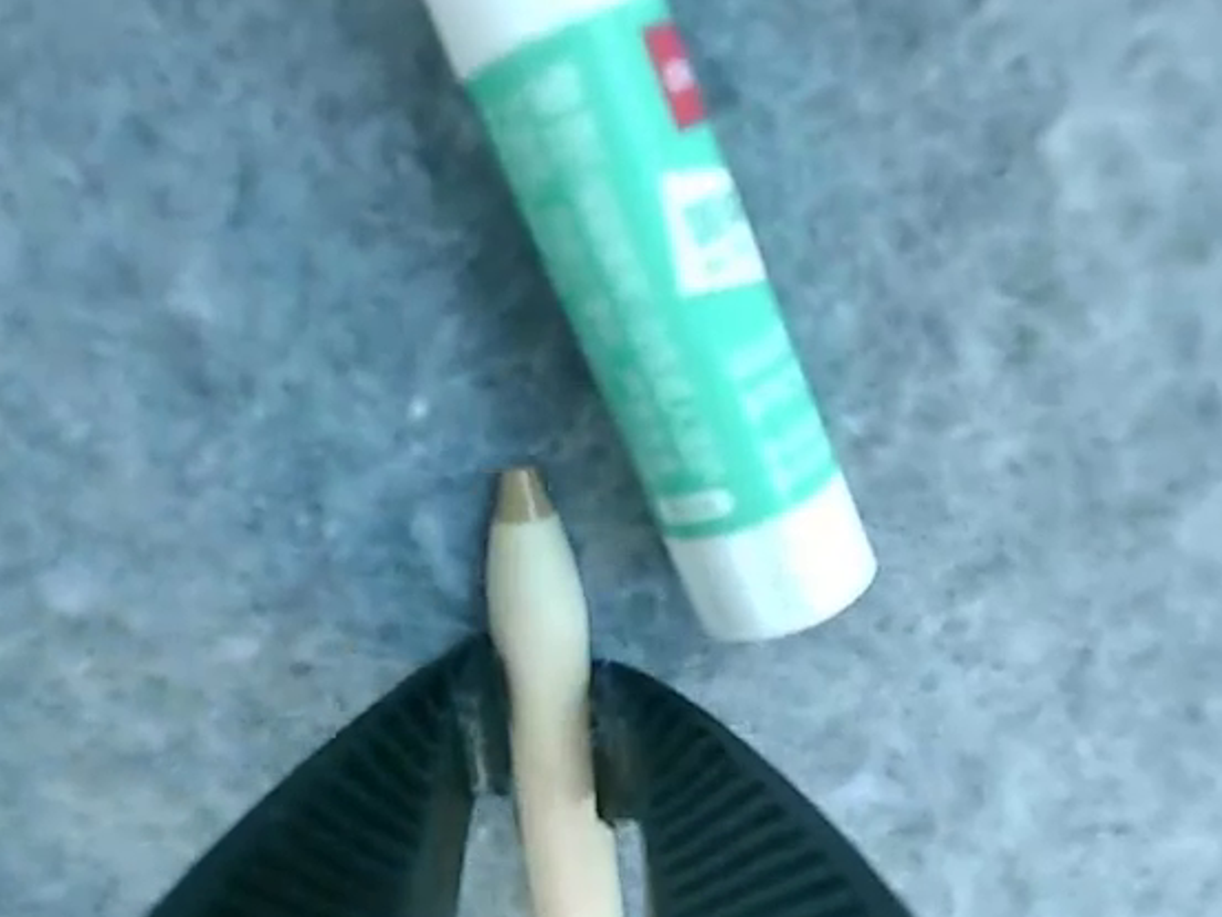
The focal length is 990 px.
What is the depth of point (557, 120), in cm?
8.7
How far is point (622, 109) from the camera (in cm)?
8.6
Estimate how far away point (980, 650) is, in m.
0.121
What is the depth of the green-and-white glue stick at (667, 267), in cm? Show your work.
True size ≈ 1.9 cm
Edges: (567, 312), (751, 230)
Size in pixels = √((751 - 567)² + (312 - 230)²) = 201 px
Distance from the camera = focal length × true size / size in pixels = 990 × 1.9 / 201 = 9.4 cm
